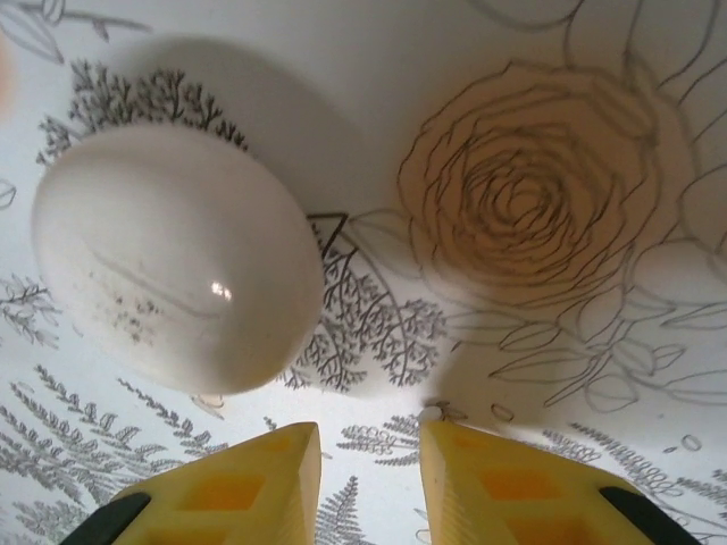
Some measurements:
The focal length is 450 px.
- The spot at pixel [149, 491] and the spot at pixel [75, 458]: which one is nearer to the camera?
[A] the spot at pixel [75, 458]
[B] the spot at pixel [149, 491]
- [B] the spot at pixel [149, 491]
- Say the depth of the spot at pixel [319, 170].
[A] 3.5 cm
[B] 7.2 cm
[C] 14.8 cm
[D] 1.7 cm
- [B] 7.2 cm
- camera to the spot at pixel [134, 362] distance pls
[A] 12.7 cm
[B] 4.8 cm
[C] 7.8 cm
[D] 20.7 cm
- [C] 7.8 cm
- is the camera less than 4 cm away from the spot at pixel [386, 343]
[A] No
[B] Yes
- [A] No
- Need depth of the spot at pixel [709, 390] from the camera.
[A] 2.0 cm
[B] 4.9 cm
[C] 7.6 cm
[D] 3.2 cm
- [C] 7.6 cm
- Quick one: depth of the spot at pixel [537, 283]?
[A] 7.3 cm
[B] 13.0 cm
- [A] 7.3 cm
